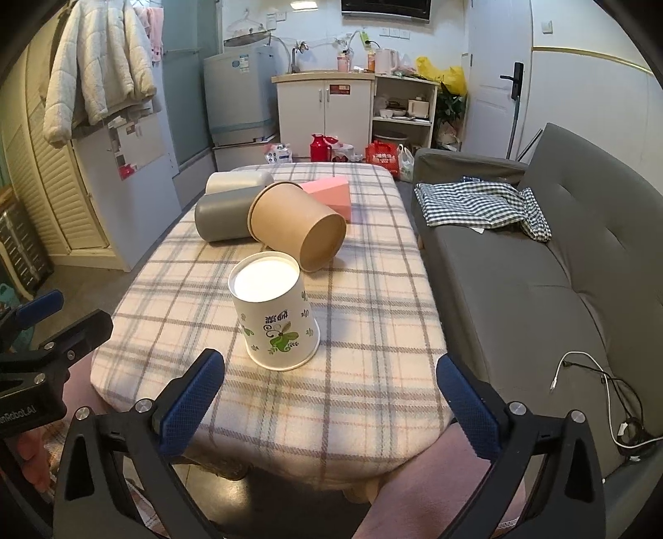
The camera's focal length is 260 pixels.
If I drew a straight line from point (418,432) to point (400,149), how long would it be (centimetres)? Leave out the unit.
187.4
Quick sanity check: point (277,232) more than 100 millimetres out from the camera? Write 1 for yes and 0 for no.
1
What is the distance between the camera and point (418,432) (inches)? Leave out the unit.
6.5
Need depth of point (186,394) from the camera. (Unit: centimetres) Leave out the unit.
7.2
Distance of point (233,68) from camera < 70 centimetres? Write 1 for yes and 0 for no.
0
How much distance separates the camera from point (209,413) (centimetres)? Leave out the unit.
17.5
